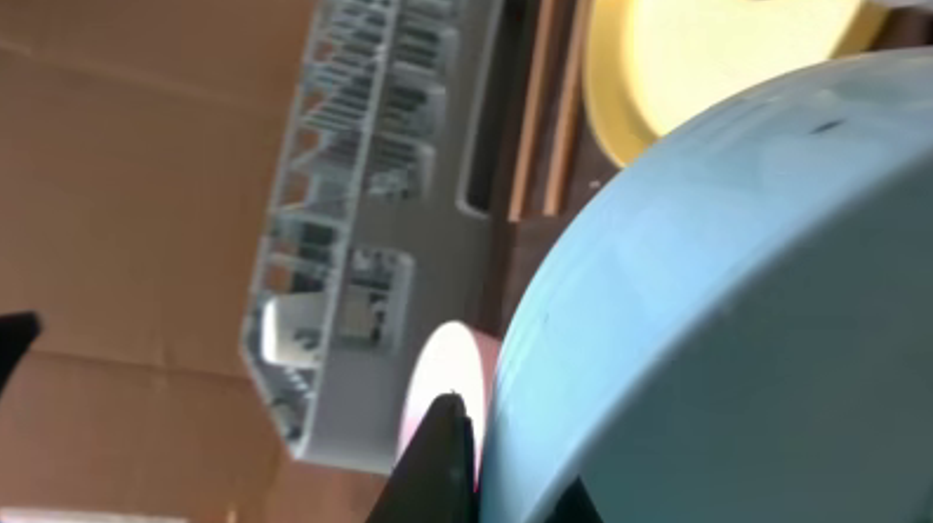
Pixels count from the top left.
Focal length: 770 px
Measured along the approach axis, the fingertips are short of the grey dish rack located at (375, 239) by 33.5 cm.
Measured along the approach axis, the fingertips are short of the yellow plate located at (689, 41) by 25.7 cm.
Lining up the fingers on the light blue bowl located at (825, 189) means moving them 2.8 cm to the right and 4.6 cm up.
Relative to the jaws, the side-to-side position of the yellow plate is 9.1 cm to the right.
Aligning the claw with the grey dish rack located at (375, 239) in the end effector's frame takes 6.3 cm to the left and 15.5 cm down.
